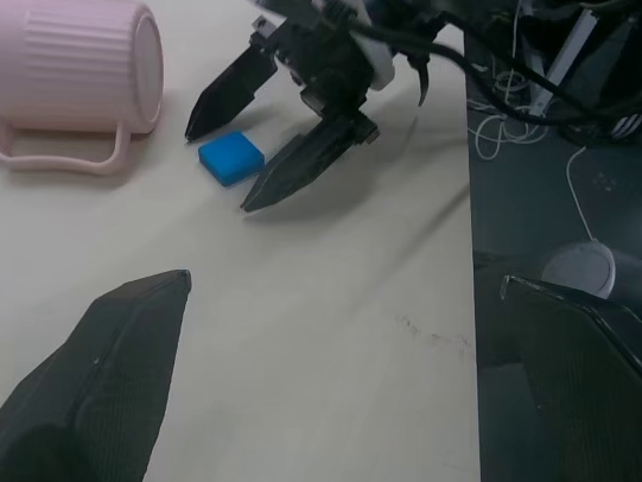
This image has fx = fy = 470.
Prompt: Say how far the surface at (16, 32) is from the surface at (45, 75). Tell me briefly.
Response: Approximately 1.0 inches.

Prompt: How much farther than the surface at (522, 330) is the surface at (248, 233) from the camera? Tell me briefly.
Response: Roughly 7.3 inches.

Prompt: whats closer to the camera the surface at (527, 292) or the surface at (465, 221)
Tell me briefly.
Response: Looks like the surface at (527, 292).

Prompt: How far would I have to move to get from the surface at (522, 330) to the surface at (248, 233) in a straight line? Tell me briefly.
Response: Looks like 8.0 inches.

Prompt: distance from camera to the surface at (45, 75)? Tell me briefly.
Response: Looks like 10.0 inches.

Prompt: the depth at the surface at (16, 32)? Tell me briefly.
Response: Roughly 9.8 inches from the viewpoint.

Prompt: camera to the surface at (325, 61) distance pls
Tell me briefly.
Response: Its depth is about 10.4 inches.

